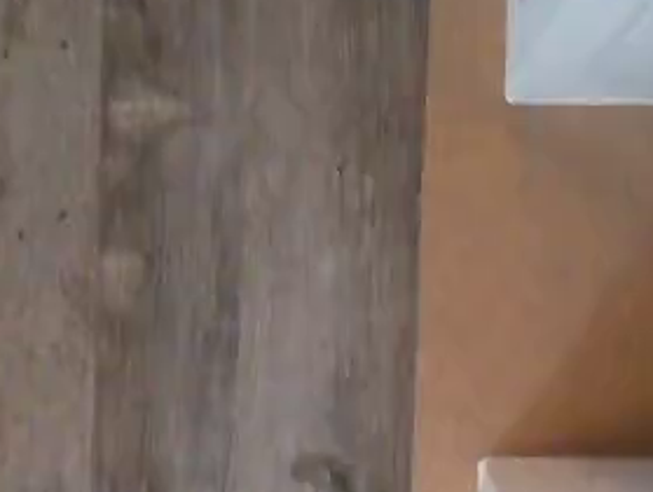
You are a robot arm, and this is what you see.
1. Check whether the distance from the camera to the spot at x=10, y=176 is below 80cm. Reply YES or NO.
YES.
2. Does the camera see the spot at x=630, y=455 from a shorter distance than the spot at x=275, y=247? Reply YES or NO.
YES.
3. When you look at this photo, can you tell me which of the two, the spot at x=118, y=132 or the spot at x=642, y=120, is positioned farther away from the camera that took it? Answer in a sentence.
Seen from the camera, of the spot at x=118, y=132 and the spot at x=642, y=120 the further one is the spot at x=118, y=132.
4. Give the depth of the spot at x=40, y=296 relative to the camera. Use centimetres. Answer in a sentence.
The spot at x=40, y=296 appears at a camera distance of 41.1cm.
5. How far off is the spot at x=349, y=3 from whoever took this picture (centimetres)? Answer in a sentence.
The spot at x=349, y=3 has a depth from the camera of 41.1cm.
